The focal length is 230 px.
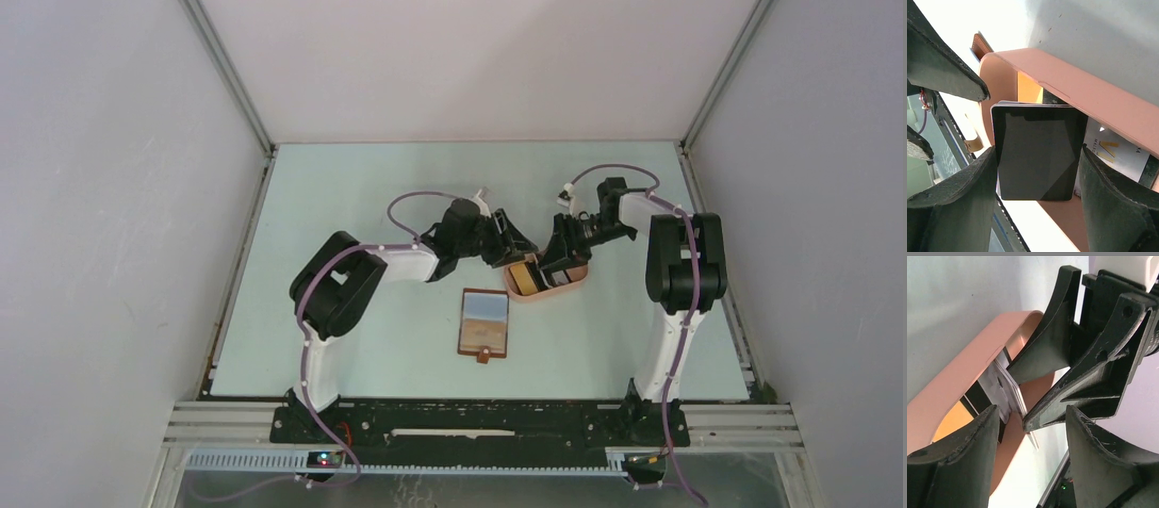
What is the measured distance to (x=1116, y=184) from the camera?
85 millimetres

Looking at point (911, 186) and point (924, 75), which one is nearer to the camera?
point (924, 75)

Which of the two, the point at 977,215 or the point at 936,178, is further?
the point at 936,178

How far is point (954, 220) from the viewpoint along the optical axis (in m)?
0.069

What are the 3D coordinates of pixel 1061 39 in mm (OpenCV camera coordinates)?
(21, -62, 161)

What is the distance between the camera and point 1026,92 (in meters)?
0.185

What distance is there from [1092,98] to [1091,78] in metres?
0.027

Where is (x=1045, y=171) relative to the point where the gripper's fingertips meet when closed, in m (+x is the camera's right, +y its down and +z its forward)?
(0.004, 0.014, 0.001)

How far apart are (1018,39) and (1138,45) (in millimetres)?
116

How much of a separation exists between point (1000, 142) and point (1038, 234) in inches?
8.76

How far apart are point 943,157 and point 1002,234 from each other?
36.6 centimetres

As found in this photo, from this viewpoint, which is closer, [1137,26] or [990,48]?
[1137,26]

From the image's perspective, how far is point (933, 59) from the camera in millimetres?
141

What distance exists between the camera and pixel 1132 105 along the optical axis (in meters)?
0.109

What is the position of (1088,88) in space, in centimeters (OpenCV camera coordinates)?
(3.0, -2.0, 12.1)

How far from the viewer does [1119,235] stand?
0.072m

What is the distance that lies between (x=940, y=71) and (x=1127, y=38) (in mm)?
115

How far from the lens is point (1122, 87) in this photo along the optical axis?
0.440ft

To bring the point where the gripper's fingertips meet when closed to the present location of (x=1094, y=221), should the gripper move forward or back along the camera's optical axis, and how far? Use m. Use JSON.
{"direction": "back", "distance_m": 0.046}

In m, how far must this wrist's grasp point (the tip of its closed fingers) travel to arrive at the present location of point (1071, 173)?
0.027

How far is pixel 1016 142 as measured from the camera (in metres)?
0.138

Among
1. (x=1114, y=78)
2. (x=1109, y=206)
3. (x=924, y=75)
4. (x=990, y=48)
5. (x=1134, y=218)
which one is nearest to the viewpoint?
(x=1134, y=218)

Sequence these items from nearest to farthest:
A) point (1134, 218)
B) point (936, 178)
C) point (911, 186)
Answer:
point (1134, 218) < point (936, 178) < point (911, 186)

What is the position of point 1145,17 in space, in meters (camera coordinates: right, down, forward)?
(0.057, -0.055, 0.111)

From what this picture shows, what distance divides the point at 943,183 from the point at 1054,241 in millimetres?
231

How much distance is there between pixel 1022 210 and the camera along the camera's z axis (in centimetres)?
32.9

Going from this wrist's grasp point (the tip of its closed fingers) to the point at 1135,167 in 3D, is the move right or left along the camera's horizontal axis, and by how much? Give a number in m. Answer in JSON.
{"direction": "right", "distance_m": 0.057}
